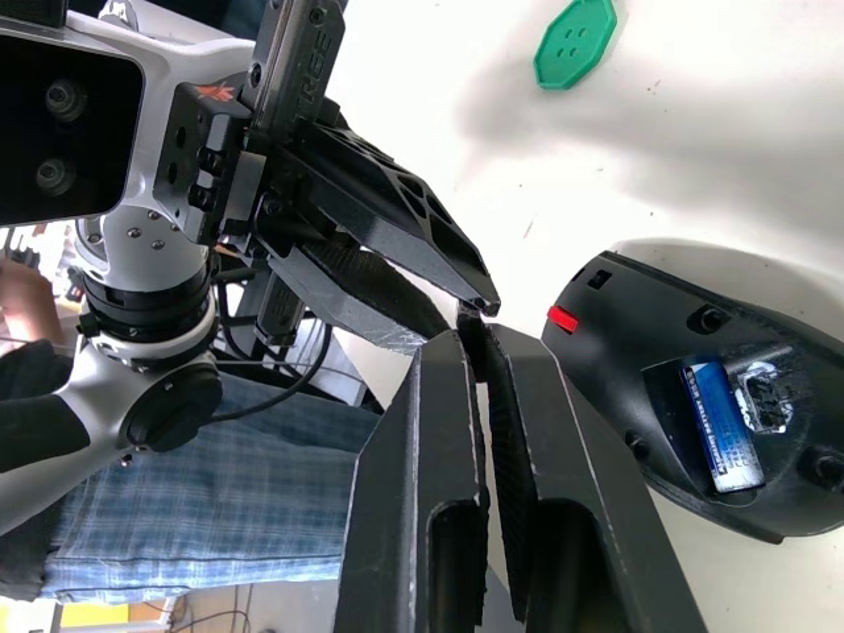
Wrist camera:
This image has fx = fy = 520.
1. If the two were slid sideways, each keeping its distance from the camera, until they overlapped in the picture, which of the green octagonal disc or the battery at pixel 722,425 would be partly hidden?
The green octagonal disc
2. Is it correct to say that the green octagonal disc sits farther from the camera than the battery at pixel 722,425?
Yes
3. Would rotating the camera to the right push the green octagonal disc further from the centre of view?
No
